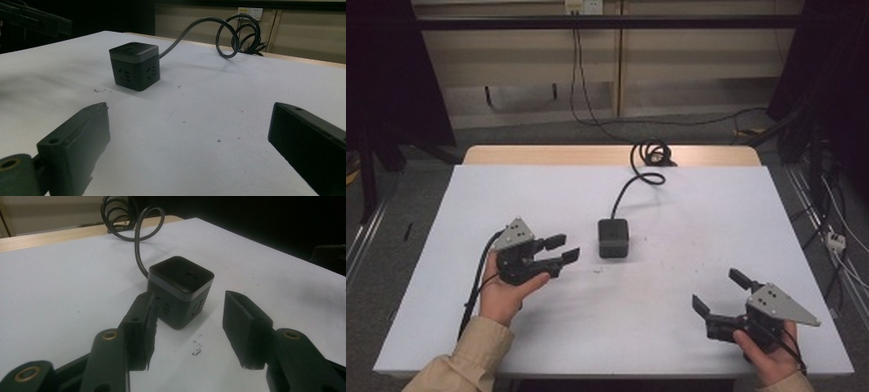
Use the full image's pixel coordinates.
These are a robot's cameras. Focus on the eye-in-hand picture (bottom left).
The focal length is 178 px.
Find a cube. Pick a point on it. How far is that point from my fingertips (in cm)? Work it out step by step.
Where the fingertips would meet: pixel (188, 305), depth ~ 11.4 cm
Cube: pixel (179, 282), depth ~ 18.1 cm
Forward = object depth - fingertip depth = 18.1 - 11.4 = 6.7 cm
Right of the fingertips ~ -0.3 cm
Down from the fingertips ~ -1.9 cm
Straight-line distance = sqrt(forward**2 + right**2 + down**2) = sqrt(6.7**2 + (-0.3)**2 + (-1.9)**2) = 7.0 cm
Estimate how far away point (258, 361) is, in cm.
7.5
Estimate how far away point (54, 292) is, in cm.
21.8
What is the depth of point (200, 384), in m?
0.163
